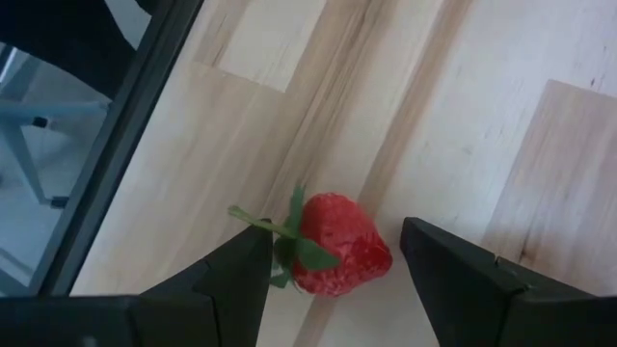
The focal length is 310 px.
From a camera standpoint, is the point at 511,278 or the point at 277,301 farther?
the point at 277,301

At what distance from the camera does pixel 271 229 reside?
10.0 centimetres

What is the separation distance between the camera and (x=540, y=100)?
0.338 feet

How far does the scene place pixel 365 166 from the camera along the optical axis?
0.112m

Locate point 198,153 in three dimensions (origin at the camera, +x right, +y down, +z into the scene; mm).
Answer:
(-45, -9, 125)

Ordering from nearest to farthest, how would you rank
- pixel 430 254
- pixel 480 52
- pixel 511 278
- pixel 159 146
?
1. pixel 511 278
2. pixel 430 254
3. pixel 480 52
4. pixel 159 146

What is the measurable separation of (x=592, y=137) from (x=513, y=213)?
1.35 inches

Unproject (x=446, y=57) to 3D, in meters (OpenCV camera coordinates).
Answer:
(0.048, -0.042, 0.111)

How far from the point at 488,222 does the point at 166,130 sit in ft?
0.412

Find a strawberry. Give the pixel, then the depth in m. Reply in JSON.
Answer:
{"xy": [336, 245], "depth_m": 0.097}

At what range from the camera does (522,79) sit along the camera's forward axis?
0.105m

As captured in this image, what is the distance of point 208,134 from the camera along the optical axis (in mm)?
125

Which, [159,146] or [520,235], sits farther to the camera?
[159,146]

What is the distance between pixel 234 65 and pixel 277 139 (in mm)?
37

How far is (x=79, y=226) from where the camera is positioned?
0.133 meters

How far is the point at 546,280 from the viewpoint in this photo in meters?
0.062

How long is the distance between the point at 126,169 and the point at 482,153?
13.8cm

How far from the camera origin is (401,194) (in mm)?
108
